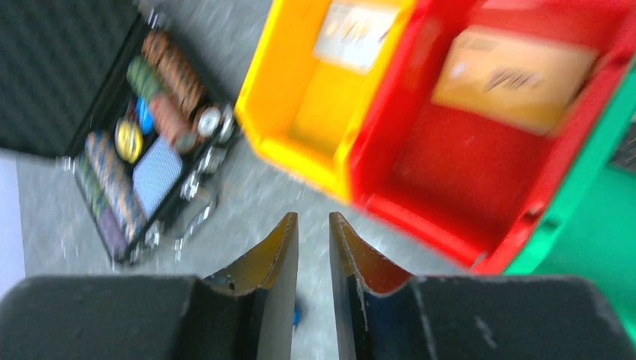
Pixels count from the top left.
Operator: does the gripper need to shift left to line up with the red bin @ <457, 175>
Options: No | Yes
Robot: No
Operator: How far away from the viewer does the red bin @ <457, 175> sit?
Options: 12.5 cm | 5.9 cm | 26.6 cm | 2.8 cm
Robot: 26.6 cm
